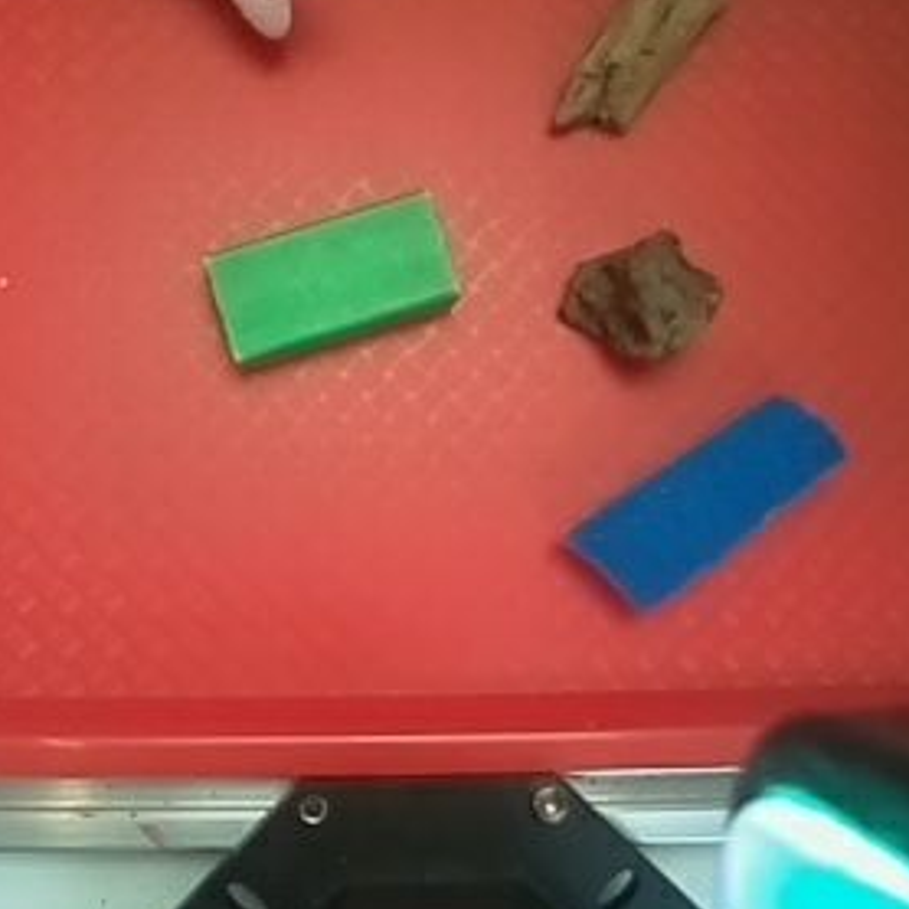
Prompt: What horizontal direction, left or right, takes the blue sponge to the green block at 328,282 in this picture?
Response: Left

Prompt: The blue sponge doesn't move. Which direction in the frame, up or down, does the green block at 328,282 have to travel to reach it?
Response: Down

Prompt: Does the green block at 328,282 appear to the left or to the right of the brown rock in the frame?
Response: Left

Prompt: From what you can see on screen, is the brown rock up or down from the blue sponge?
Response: Up

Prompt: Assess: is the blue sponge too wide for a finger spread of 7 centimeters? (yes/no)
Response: No

